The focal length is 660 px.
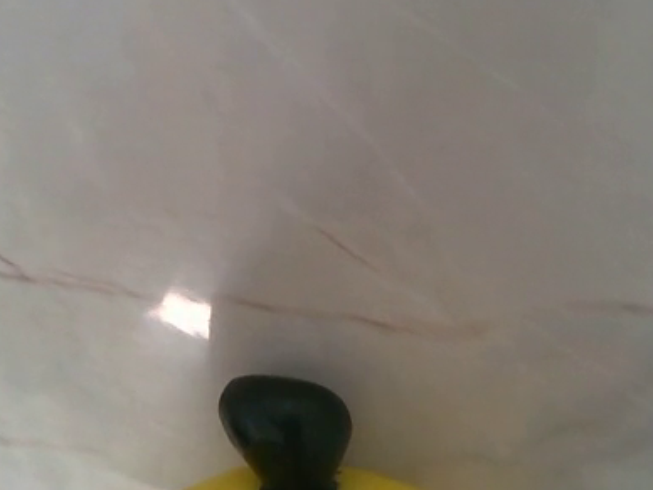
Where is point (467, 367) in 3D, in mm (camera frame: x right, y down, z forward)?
(17, 15, 82)

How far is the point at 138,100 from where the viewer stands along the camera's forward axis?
7.7 centimetres

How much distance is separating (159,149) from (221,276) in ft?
0.058

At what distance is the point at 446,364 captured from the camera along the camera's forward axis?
0.082m

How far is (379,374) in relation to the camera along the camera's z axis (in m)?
0.084

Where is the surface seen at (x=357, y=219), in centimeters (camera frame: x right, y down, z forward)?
(0.4, -0.3, 7.8)

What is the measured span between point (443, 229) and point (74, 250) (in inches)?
1.87

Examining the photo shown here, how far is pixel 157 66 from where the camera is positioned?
7.6cm

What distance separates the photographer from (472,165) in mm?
74

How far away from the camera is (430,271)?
7.9cm

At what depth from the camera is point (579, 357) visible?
0.079m

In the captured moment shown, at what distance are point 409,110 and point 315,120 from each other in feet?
0.034

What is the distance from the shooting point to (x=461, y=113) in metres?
0.072

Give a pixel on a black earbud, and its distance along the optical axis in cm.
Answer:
(285, 433), 7.9 cm
